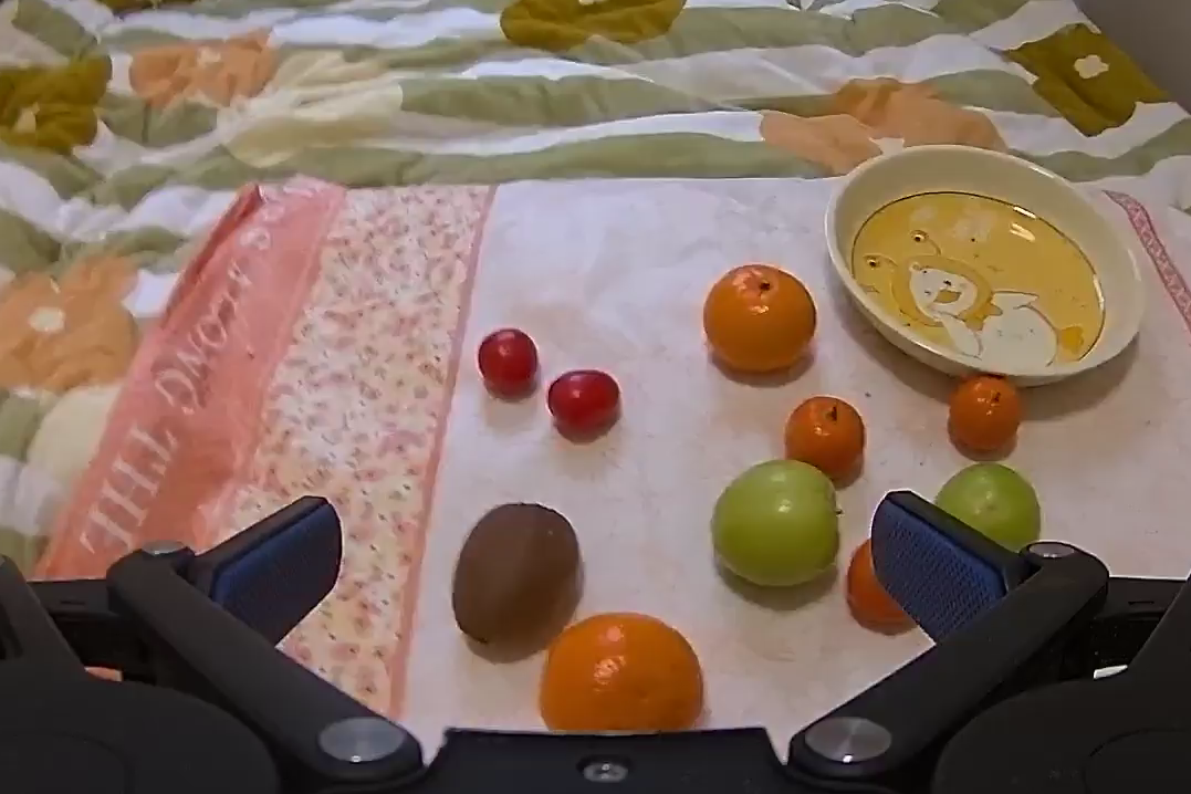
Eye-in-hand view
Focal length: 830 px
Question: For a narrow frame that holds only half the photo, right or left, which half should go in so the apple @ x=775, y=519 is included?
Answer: Right.

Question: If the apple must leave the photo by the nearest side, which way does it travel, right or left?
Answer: Right.

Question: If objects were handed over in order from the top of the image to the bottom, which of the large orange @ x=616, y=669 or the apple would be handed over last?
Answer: The large orange.

